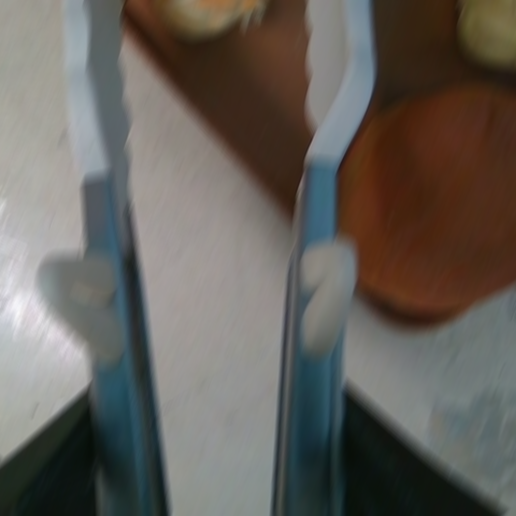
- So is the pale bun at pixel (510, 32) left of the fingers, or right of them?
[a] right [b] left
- a
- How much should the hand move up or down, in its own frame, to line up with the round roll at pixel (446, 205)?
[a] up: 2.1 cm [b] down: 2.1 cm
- a
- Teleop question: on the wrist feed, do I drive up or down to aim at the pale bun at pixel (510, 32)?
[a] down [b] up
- b
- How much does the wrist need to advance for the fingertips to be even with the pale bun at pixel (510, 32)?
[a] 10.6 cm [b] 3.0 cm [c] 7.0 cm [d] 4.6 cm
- a
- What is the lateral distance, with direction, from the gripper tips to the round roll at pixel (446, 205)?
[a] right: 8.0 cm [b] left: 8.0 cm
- a
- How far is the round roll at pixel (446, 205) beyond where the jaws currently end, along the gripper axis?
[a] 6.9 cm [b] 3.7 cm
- a
